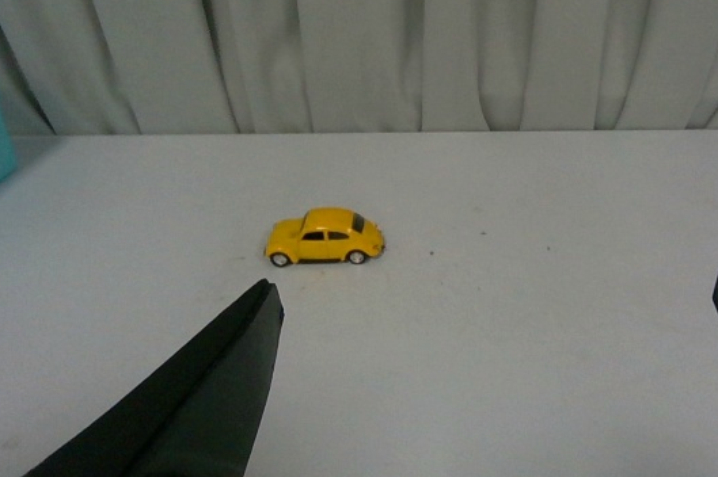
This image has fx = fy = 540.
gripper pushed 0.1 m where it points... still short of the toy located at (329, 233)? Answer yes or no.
Yes.
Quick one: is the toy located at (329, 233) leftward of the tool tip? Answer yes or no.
Yes.
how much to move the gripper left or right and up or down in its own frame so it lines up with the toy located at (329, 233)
0.095 m to the left; 0.214 m down.
